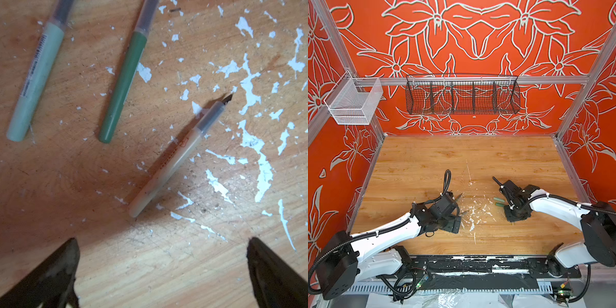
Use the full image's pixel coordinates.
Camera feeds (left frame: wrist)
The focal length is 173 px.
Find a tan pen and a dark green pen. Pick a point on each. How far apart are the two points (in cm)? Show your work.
Tan pen: pixel (175, 157), depth ≈ 13.6 cm
Dark green pen: pixel (124, 85), depth ≈ 12.9 cm
Difference across the image ≈ 6.4 cm
Depth difference = 13.6 - 12.9 = 0.7 cm
Straight-line distance = √(difference across the image² + depth difference²) = √(6.4² + 0.7²) = 6.4 cm
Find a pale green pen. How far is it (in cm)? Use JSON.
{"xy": [35, 80], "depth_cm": 11.9}
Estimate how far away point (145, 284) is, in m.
0.15
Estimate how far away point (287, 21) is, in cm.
15.6
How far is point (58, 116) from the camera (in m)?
0.13
